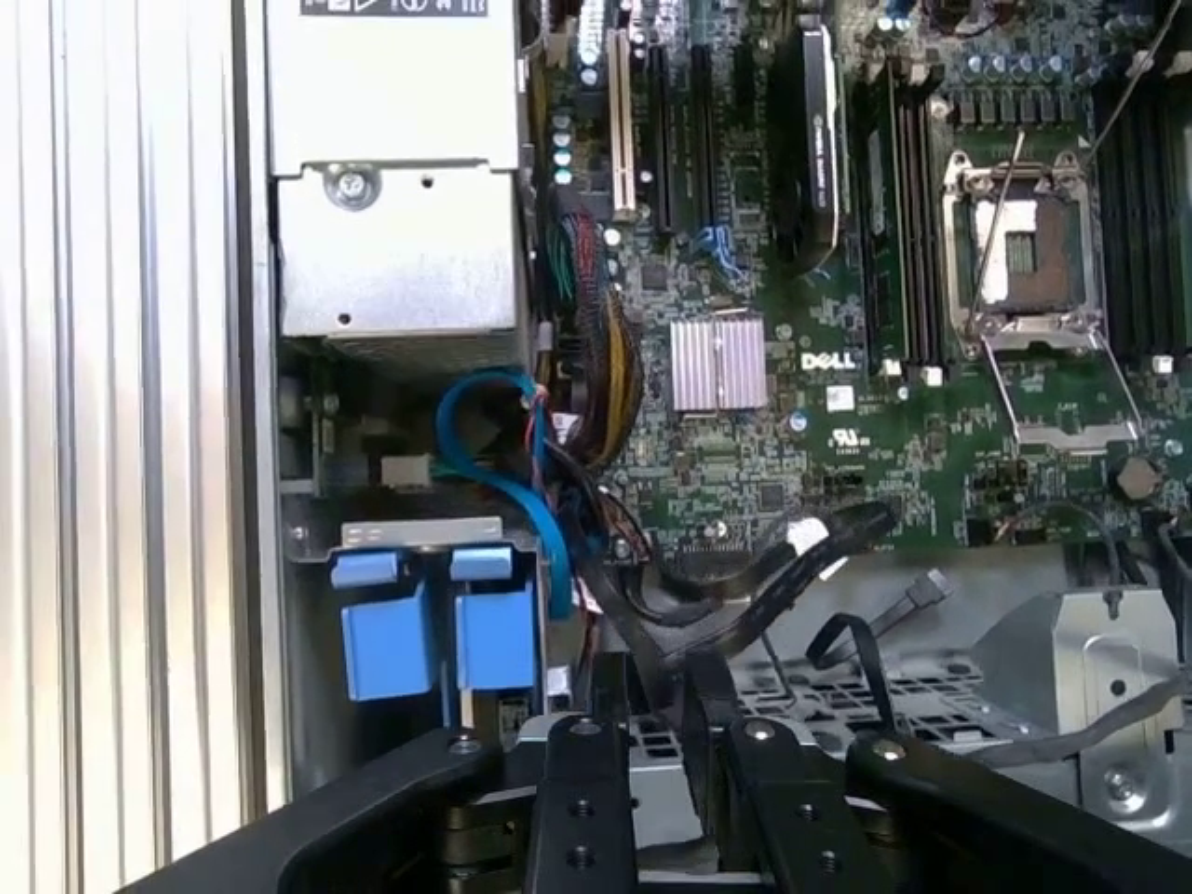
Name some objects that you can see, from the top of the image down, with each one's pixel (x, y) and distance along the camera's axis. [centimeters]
1. blue cable: [716, 241], 33.4 cm
2. silver heat sink: [717, 362], 33.7 cm
3. green motherboard: [1109, 431], 32.4 cm
4. blue plastic latch: [468, 565], 19.8 cm
5. blue plastic latch: [351, 570], 19.5 cm
6. blue plastic latch: [496, 649], 20.3 cm
7. blue plastic latch: [390, 652], 20.1 cm

